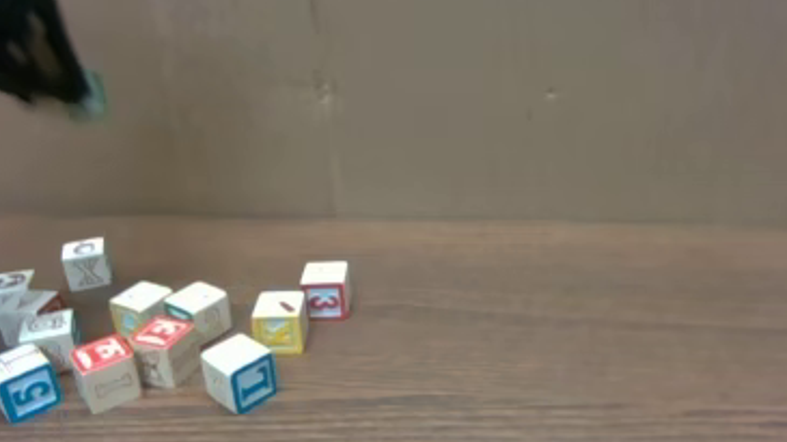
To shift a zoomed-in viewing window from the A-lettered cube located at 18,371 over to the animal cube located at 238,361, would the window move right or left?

right

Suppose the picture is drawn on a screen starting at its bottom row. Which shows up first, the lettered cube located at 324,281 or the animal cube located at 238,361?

the animal cube

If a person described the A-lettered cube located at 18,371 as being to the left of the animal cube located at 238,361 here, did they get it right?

yes

